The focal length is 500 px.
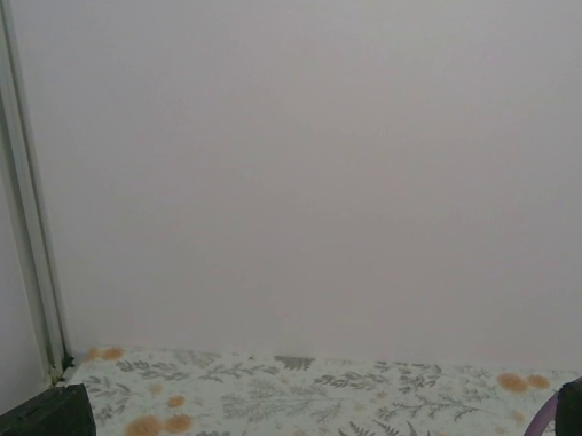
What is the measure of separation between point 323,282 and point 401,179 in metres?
0.175

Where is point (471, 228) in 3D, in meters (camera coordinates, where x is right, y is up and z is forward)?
(0.231, -0.013, 0.625)

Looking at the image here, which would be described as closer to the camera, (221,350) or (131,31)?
(131,31)

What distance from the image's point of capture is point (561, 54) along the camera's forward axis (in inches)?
21.12

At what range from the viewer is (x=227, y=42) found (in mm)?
557

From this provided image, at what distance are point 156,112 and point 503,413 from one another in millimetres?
576

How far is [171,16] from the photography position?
21.69 inches

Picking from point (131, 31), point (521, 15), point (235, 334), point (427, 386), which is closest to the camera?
point (521, 15)

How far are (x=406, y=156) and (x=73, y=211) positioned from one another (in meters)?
0.427

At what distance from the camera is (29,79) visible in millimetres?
587

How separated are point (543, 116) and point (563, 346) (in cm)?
34.1

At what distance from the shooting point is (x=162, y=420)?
60.0 cm

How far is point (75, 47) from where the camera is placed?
1.870ft

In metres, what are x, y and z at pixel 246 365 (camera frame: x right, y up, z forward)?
(-0.062, -0.209, 0.700)

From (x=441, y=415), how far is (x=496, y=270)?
202 mm

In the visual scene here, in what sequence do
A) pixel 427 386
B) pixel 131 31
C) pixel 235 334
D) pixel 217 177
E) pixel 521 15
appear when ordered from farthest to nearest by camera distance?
pixel 235 334 → pixel 427 386 → pixel 217 177 → pixel 131 31 → pixel 521 15

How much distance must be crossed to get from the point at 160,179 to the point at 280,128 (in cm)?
16.3

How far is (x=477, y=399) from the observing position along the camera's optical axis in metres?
0.645

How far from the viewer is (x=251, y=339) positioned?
2.342ft

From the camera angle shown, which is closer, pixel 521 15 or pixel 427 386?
pixel 521 15

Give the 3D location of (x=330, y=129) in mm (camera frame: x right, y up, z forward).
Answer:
(47, 104, 587)

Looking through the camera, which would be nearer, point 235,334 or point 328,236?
point 328,236

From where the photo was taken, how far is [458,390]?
2.166 feet
